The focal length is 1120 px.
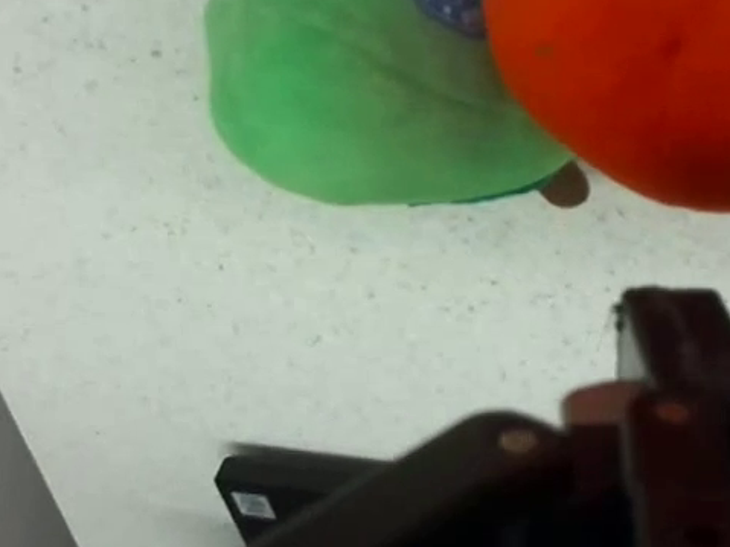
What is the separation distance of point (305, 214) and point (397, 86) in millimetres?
118

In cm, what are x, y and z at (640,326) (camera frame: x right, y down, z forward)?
(3.8, 0.7, 15.3)

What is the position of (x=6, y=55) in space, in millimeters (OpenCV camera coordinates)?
(-98, -61, 316)

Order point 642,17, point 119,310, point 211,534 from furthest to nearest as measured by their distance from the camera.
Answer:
point 211,534 > point 119,310 > point 642,17

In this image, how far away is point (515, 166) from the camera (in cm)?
23.2

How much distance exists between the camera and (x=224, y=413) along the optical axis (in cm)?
41.7

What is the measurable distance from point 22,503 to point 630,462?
1.821 ft

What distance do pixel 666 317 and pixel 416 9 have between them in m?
0.088

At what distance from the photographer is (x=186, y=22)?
286 mm

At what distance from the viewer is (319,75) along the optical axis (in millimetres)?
209

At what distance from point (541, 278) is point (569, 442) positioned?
19.0 centimetres

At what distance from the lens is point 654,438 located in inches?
4.75

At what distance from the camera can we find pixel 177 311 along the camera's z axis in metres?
0.380

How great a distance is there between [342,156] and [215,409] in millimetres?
218

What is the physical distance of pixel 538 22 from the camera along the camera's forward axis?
17.6 cm

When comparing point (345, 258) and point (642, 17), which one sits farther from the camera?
point (345, 258)

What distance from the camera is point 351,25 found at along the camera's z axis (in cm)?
20.7

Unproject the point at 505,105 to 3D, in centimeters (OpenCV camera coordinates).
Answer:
(2.8, -3.4, 22.2)

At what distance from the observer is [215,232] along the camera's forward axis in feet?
1.126

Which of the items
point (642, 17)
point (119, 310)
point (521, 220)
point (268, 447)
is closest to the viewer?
point (642, 17)

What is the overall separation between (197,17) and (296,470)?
19.0 cm

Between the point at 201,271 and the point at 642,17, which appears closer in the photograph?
the point at 642,17

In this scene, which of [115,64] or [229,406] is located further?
[229,406]
